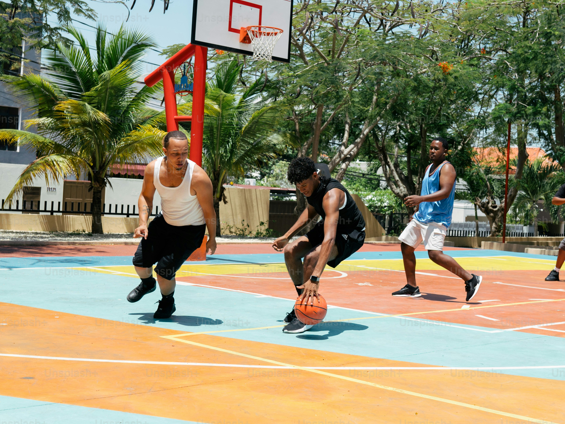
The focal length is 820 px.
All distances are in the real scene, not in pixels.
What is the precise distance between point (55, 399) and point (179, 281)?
6.41 m

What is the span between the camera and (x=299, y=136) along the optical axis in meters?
27.2

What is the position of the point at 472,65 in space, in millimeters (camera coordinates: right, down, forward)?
(5839, -4498, 24920)

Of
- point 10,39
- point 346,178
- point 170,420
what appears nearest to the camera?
point 170,420

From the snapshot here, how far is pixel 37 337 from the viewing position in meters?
6.65

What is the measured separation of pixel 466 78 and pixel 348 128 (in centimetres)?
441

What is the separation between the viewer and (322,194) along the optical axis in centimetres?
728

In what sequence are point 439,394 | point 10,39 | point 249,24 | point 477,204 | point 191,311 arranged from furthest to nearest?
point 477,204
point 10,39
point 249,24
point 191,311
point 439,394

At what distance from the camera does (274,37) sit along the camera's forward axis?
15359mm

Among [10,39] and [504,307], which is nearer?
[504,307]

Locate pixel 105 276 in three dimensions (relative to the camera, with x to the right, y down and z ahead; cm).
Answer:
(-246, 90, 1168)

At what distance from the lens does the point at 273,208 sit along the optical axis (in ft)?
92.3

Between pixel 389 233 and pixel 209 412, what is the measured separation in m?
25.4

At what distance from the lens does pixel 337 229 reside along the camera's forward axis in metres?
7.49

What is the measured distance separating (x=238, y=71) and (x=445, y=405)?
19.3 meters

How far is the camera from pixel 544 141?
25.6 metres

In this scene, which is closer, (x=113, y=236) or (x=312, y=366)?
(x=312, y=366)

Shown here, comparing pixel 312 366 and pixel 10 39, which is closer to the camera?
pixel 312 366

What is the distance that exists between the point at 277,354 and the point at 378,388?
1.20 m

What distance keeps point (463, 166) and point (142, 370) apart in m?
23.6

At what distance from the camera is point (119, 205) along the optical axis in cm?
2729

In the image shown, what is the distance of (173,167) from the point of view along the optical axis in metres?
7.10

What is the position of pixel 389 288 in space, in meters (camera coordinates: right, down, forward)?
(1.49, 1.06, 11.43)
